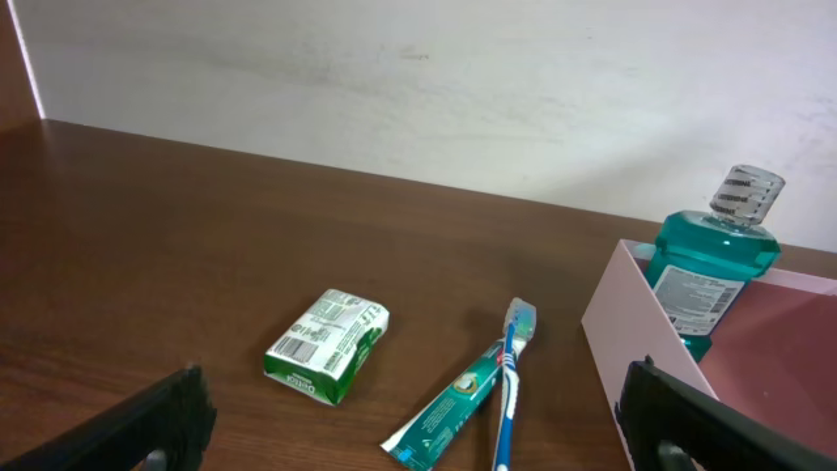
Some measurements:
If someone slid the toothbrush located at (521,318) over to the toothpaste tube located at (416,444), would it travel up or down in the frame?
down
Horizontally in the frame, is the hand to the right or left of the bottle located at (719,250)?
left
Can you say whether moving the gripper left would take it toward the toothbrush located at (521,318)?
No.
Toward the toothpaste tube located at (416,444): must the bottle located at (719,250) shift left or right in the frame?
left
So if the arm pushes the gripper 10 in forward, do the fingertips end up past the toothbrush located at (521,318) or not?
Yes.
